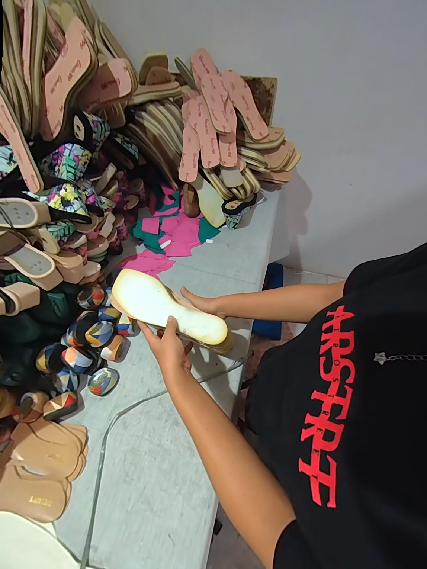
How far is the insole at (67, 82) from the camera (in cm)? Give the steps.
Edges: (88, 31), (40, 135)
Actual size ≈ 24.4 cm
Size in the image = sqrt((88 - 40)^2 + (135 - 31)^2) = 115 px
Focal length ≈ 220 px
Depth = focal length * actual size / size in the image = 220 * 24.4 / 115 = 46.7 cm
